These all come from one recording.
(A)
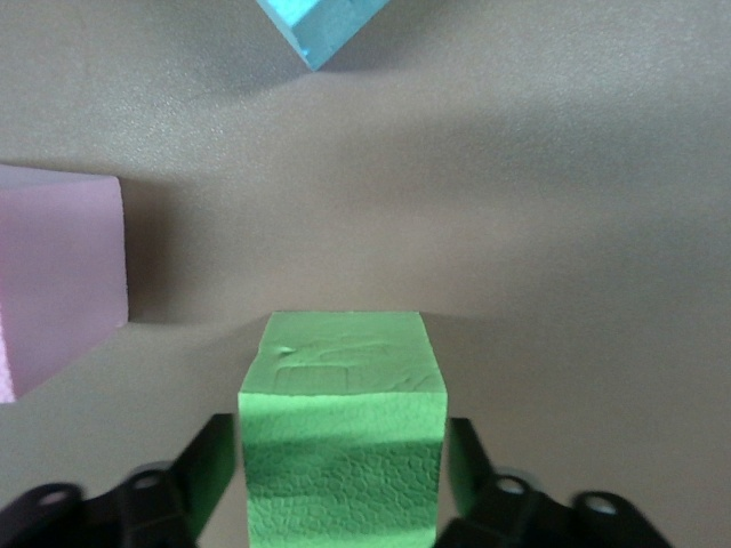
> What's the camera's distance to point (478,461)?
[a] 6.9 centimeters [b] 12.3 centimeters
b
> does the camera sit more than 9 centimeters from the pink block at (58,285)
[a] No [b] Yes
b
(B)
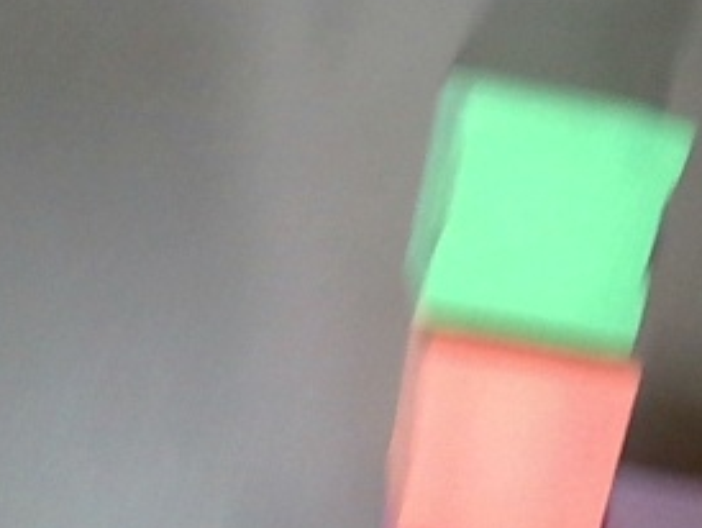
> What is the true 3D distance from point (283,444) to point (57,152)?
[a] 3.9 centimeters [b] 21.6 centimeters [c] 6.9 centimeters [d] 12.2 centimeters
d
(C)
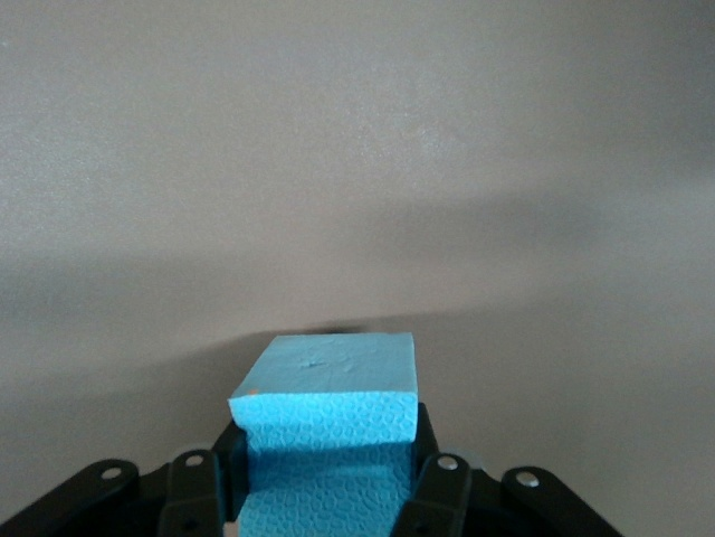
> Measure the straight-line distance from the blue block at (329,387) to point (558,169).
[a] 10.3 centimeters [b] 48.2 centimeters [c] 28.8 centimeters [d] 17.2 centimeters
d
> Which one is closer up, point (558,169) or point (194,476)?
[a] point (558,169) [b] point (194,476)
b
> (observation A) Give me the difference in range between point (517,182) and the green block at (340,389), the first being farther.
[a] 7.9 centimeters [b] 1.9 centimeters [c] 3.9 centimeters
c
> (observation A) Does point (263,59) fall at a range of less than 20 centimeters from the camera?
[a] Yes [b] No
a
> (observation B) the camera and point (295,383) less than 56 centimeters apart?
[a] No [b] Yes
b
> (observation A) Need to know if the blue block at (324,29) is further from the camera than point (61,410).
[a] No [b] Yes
a
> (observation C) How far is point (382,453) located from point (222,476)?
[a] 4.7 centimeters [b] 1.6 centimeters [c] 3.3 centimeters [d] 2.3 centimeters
a
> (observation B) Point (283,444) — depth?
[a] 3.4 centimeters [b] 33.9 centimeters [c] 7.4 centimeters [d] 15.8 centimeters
b
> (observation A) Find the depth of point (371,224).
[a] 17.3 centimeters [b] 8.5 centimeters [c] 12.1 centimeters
a
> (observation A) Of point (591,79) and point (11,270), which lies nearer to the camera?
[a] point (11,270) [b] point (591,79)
a
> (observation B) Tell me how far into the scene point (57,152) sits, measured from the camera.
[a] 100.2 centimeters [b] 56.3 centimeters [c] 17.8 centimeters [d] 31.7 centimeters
d
